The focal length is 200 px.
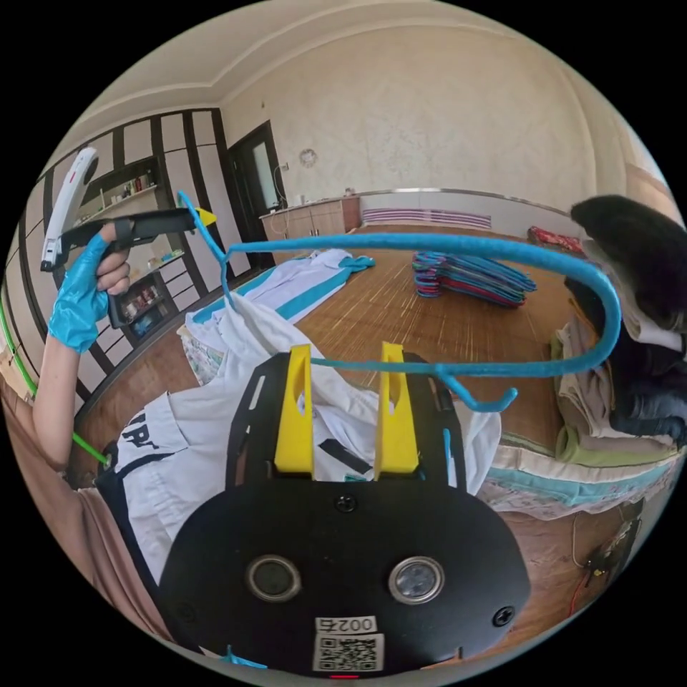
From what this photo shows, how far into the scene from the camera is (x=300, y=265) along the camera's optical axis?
1.208 m

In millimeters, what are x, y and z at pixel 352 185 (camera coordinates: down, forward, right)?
(-2196, 2233, 94)

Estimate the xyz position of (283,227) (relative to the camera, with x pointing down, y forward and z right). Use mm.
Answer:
(-1726, 2555, -903)

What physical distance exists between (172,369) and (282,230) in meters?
2.379

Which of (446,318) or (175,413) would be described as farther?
(446,318)

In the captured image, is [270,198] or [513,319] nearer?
[513,319]

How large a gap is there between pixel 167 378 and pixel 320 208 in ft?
8.835

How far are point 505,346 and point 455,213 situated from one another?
2278 millimetres

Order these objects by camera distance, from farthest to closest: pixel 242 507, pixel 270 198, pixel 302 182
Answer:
pixel 270 198 > pixel 302 182 > pixel 242 507

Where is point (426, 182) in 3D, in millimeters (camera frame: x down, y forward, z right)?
(-1954, 1810, 974)

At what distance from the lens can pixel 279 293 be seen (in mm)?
912

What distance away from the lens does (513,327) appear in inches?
20.25

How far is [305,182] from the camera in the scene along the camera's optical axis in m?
2.462

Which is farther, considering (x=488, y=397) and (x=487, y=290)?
(x=487, y=290)

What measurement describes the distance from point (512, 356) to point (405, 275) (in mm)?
612

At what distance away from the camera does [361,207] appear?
2379 mm

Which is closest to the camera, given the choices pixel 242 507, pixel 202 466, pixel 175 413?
pixel 242 507

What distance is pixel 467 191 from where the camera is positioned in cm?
164.2

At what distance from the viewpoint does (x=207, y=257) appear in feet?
9.898

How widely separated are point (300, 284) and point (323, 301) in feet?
0.893

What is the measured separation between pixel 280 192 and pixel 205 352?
339.6 centimetres

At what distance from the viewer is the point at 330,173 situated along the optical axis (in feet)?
7.303

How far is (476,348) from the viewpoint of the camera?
46.8 centimetres
